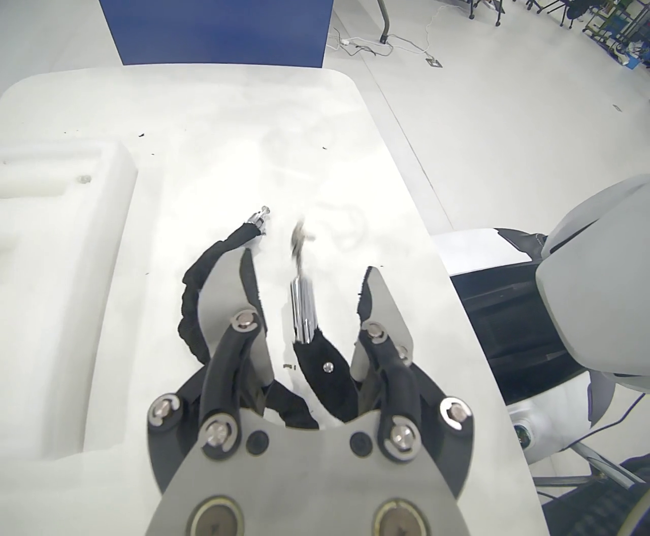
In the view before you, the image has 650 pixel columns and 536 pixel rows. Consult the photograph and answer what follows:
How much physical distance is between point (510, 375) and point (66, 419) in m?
0.787

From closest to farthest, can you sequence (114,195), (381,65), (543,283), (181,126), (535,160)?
(114,195) < (543,283) < (181,126) < (535,160) < (381,65)

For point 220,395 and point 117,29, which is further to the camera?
point 117,29

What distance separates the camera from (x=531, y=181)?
4.920 ft

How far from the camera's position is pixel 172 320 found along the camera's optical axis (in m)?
0.227

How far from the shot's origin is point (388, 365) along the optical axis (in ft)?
0.254

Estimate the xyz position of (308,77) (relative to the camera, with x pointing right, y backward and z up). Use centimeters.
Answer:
(-0.4, -43.7, 36.3)

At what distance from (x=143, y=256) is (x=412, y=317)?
29.4 cm

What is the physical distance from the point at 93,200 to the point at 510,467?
1.593 ft

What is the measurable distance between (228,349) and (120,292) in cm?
22.1

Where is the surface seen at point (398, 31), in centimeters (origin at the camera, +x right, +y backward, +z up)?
(82.3, -211.7, 226.4)

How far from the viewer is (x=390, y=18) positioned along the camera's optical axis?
87.36 inches

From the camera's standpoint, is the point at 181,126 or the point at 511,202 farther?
the point at 511,202

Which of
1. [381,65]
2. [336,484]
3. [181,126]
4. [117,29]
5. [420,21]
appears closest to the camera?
[336,484]

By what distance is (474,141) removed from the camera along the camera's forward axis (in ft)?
5.122

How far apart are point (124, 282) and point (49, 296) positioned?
0.059 meters

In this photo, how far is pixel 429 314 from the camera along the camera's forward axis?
0.269 metres

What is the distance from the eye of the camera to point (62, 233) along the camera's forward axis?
8.34 inches

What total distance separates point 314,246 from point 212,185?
15.0 centimetres

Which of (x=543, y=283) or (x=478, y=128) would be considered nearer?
(x=543, y=283)

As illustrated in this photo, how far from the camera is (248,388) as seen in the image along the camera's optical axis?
0.077 metres

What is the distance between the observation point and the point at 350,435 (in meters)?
0.060

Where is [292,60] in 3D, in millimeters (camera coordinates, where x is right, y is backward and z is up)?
(-36, -467, 426)
